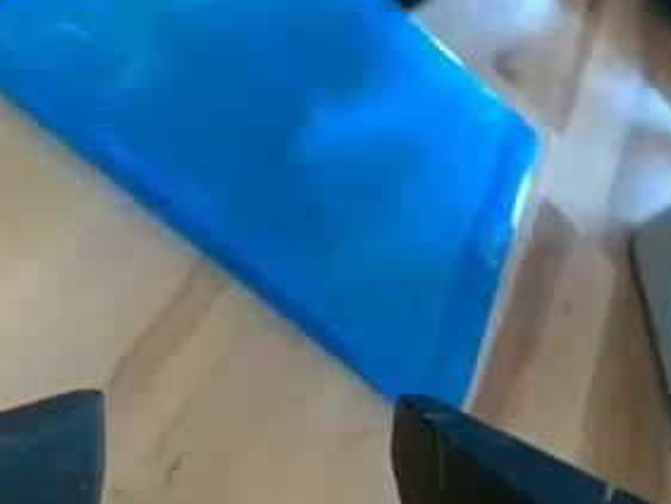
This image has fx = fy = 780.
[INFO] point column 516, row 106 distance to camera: 33.5 centimeters
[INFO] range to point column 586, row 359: 29.6 centimeters
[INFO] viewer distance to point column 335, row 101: 26.5 centimeters
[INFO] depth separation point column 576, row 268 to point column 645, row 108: 9.0 centimeters
